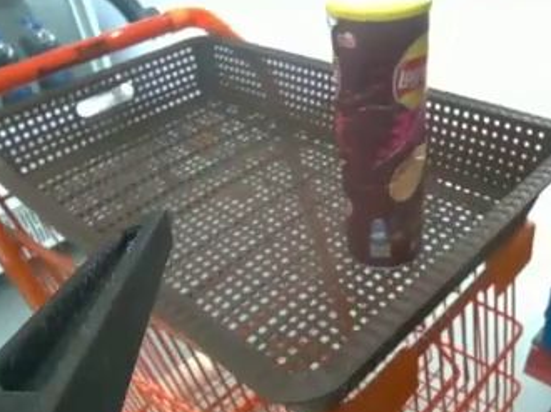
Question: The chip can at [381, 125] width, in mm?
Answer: 65 millimetres

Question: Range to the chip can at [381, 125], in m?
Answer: 0.381 metres

